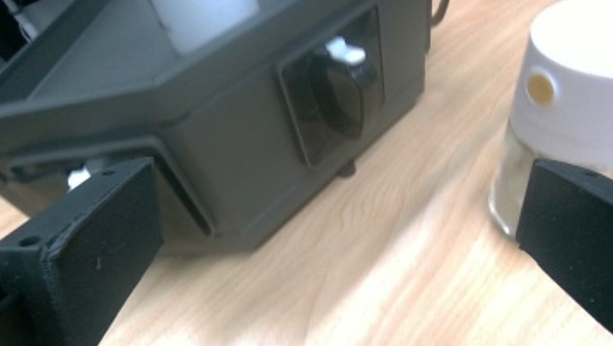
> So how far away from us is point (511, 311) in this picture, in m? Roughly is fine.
Around 0.20 m
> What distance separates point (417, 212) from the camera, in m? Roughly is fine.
Around 0.25 m
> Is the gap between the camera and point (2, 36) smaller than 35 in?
No
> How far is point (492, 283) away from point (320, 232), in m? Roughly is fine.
Around 0.11 m
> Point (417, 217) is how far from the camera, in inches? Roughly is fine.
Around 10 in
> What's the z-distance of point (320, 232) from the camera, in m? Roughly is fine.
Around 0.25 m
